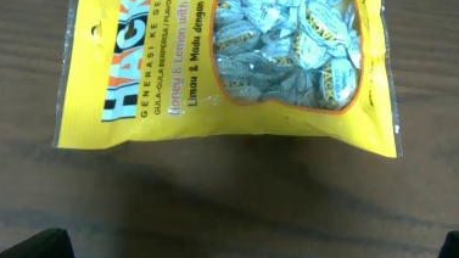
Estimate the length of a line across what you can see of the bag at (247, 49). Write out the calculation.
Physical span ≈ 16.6 cm
Edge pixels: (66, 44), (387, 53)
Apparent span = √((387 - 66)² + (53 - 44)²) = 321 px
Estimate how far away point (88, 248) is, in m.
0.183
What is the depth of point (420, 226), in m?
0.200
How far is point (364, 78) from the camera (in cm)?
19.8
